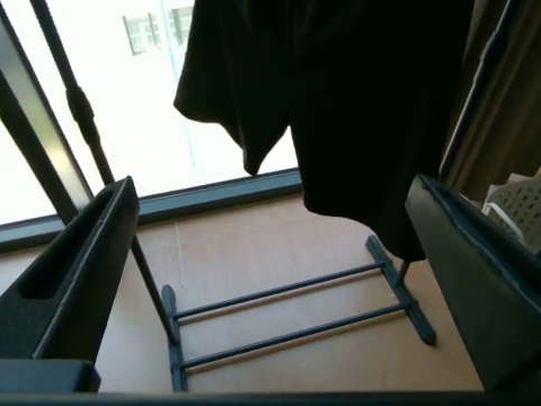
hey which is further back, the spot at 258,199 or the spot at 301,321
The spot at 258,199
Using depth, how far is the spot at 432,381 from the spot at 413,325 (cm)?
About 16.7cm
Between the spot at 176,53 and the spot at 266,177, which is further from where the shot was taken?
The spot at 266,177
